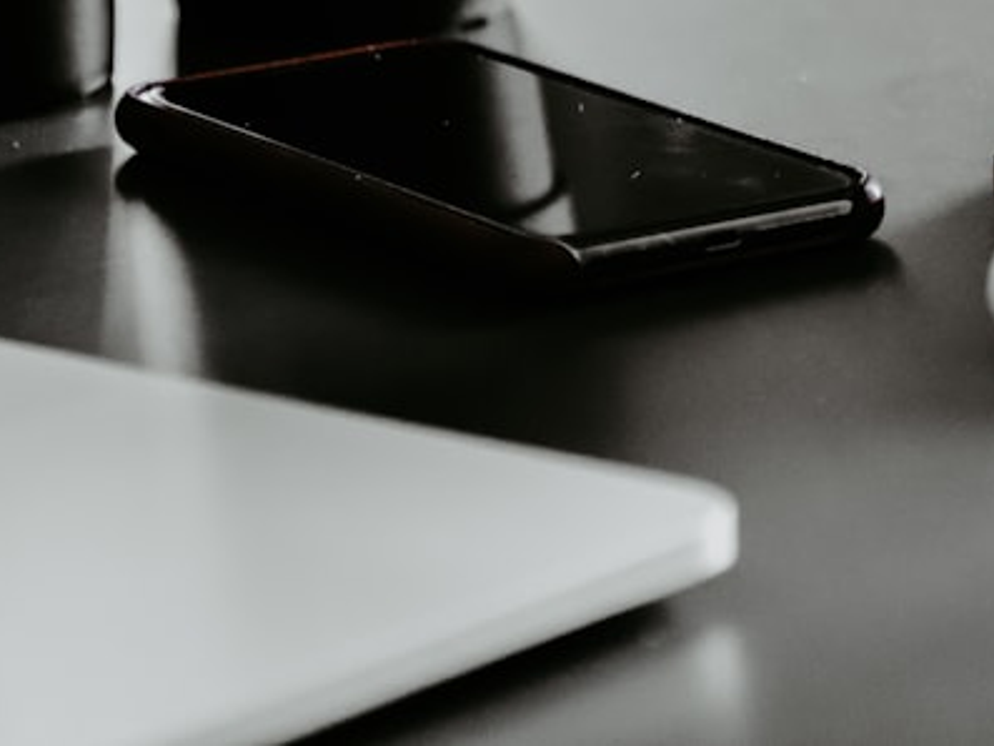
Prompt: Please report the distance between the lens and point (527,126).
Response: 87.5 centimetres

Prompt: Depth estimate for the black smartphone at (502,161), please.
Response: 85.5 centimetres

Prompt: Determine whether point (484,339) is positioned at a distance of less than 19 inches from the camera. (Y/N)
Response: N

